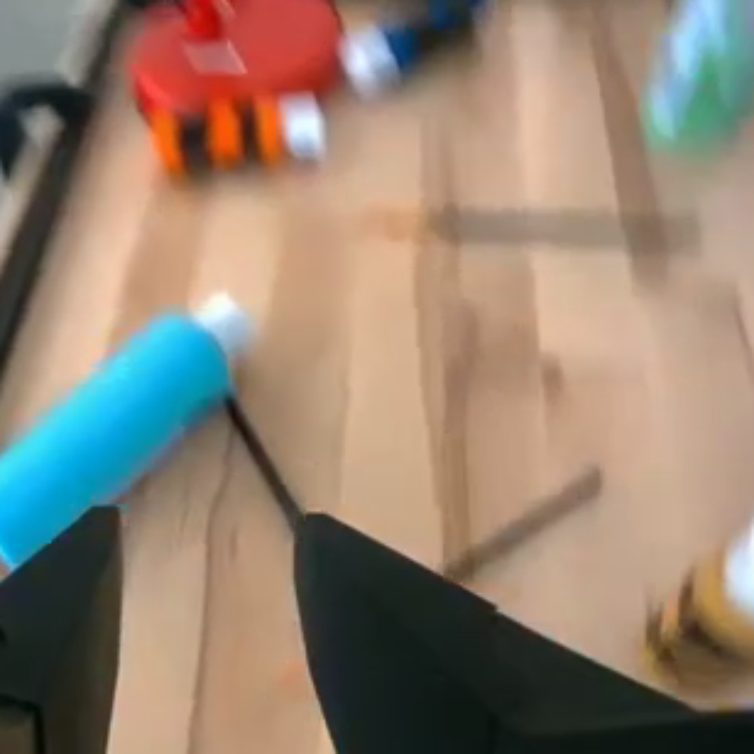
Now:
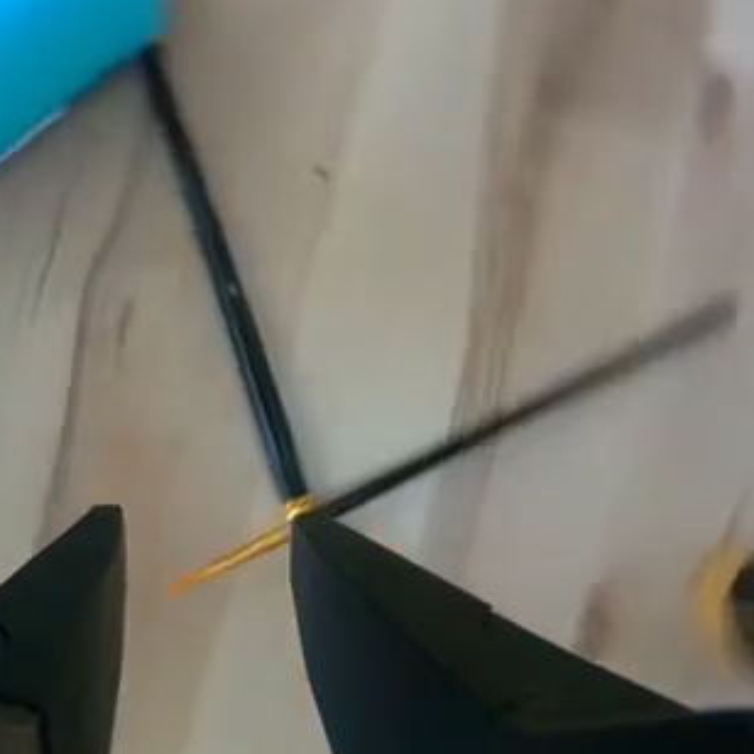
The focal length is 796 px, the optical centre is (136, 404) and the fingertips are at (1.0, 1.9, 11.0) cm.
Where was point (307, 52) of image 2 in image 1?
[313, 389]
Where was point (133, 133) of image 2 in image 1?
[225, 442]
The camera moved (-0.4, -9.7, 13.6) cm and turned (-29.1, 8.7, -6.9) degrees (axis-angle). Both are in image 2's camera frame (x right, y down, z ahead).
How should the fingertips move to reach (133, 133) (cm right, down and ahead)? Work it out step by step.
Same point in image 1: (225, 442)
Lens distortion: small
Corrected for the turn = (225, 442) rotated by (29.1, -8.7, 6.9) degrees = (125, 15)
Shift in y = 15 - 133 = -118 px
Pixels from centre = 15 - 404 = -389 px
Depth = (focal length × move down - pixels from centre × move ahead) / shift = (796 × (-9.7) - (-389) × 13.6) / (-118) = (-7721.2 - (-5290.4)) / (-118) = -2430.8 / (-118) = 20.6 cm
Right of the camera = (x - centre x) × depth / focal length = (133 - 136) × 20.6 / 796 = -0.1 cm
Down from the camera = (y - centre y) × depth / focal length = (133 - 404) × 20.6 / 796 = -7.0 cm
Offset = (right, down, depth) - fingertips = (-0.1, -7.0, 20.6) - (1.0, 1.9, 11.0) = (-1.1, -8.9, 9.6) cm
Would closing now pinch that exact spot? no
